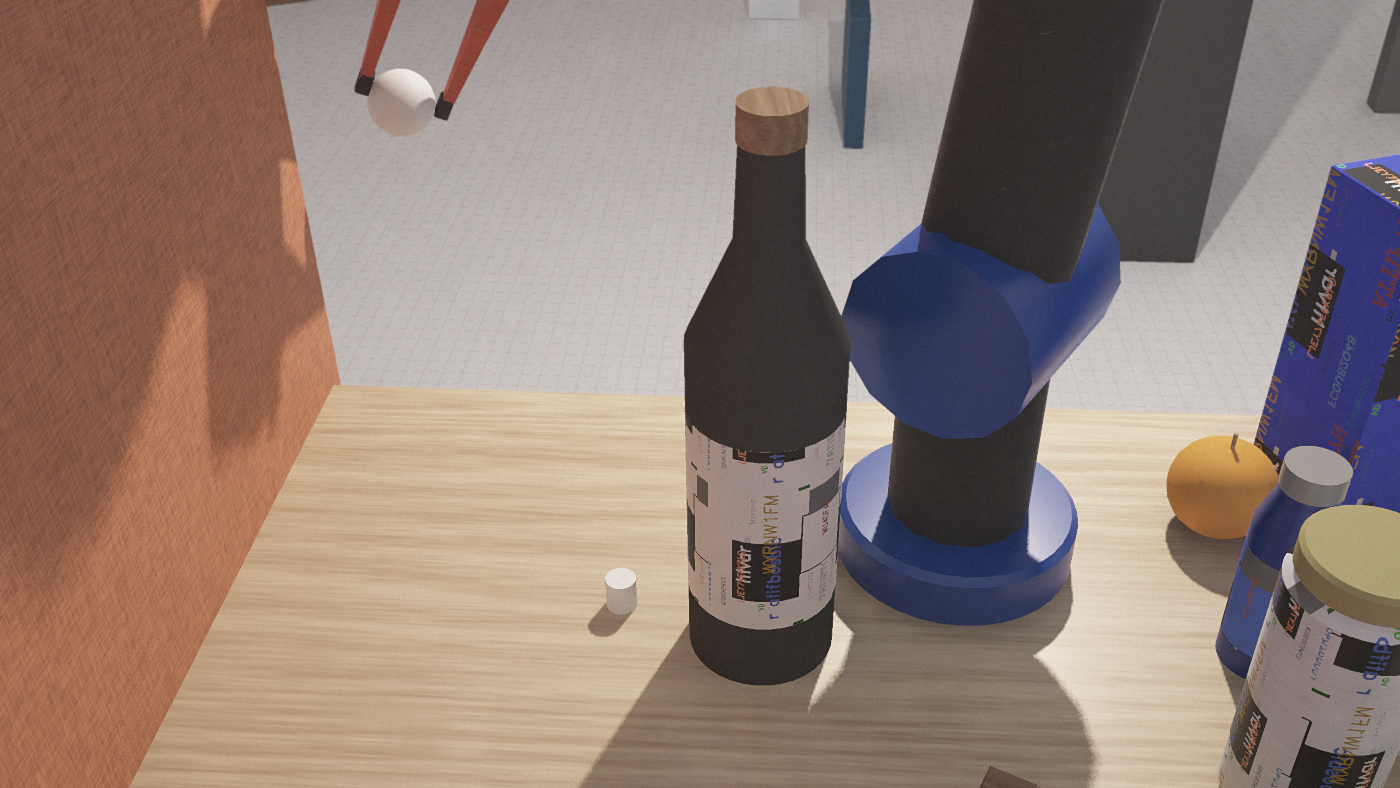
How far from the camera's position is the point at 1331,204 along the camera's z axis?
0.72 m

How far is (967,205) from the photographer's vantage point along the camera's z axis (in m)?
0.62

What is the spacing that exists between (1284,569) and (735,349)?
247mm

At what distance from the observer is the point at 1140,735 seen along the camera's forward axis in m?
0.67

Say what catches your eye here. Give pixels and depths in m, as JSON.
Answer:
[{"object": "ball", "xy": [401, 103], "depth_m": 0.856}, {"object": "cap", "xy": [621, 591], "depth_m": 0.731}]

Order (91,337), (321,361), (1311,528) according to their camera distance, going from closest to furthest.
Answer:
1. (1311,528)
2. (91,337)
3. (321,361)

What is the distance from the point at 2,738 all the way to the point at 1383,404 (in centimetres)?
67.6

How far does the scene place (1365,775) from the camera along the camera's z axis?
1.898ft

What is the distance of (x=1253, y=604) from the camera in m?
0.67

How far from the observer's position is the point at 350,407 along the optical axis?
2.954ft

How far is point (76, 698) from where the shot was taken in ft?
1.96

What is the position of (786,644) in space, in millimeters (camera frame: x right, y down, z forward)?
(43, 125, 683)

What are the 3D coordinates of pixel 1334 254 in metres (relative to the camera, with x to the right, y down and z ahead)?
(0.338, -0.074, 0.727)

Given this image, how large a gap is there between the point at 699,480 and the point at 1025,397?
0.16 metres

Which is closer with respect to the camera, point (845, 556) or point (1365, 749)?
point (1365, 749)

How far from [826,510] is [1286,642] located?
8.10 inches

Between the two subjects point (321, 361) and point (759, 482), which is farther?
point (321, 361)

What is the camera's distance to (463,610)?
74.4 centimetres
